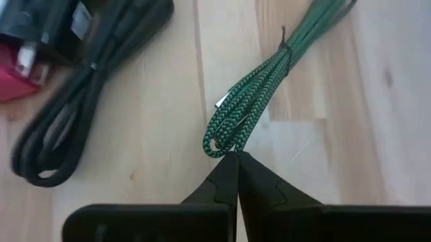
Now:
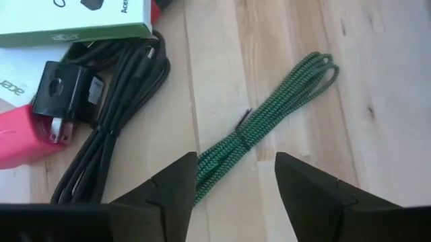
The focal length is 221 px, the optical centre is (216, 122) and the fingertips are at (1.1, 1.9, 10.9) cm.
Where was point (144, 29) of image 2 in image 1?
out of view
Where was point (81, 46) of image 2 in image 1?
out of view
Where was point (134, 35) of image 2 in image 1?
out of view
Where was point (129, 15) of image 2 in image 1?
out of view
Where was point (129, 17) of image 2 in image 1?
out of view
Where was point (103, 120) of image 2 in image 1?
[90, 54]
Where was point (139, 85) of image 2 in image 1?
[140, 15]
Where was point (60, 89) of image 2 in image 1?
[36, 0]
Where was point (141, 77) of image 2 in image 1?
[140, 8]
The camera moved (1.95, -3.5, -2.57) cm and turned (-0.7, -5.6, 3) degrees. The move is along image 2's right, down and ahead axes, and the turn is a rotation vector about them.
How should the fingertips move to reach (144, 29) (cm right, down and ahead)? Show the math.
Same point in image 1: out of view, so can't triangulate
Estimated depth ≈ 15.0 cm
Right of the camera = (x - centre x) · depth / focal length = (144 - 216) · 15.0 / 221 = -4.9 cm
Down from the camera = (y - centre y) · depth / focal length = (29 - 122) · 15.0 / 221 = -6.3 cm
From the fingertips = (right, down, depth) - fingertips = (-4.9, -6.3, 15.0) - (1.1, 1.9, 10.9) = (-6.0, -8.2, 4.1) cm
If I closed now, would that point be between the fingertips? no
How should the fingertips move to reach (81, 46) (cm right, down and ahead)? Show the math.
Same point in image 1: out of view, so can't triangulate
Estimated depth ≈ 16.3 cm
Right of the camera ≈ -10.1 cm
Down from the camera ≈ -5.7 cm
From the fingertips = (right, down, depth) - fingertips = (-10.1, -5.7, 16.3) - (1.1, 1.9, 10.9) = (-11.2, -7.6, 5.4) cm
If I closed now, would that point be between the fingertips? no
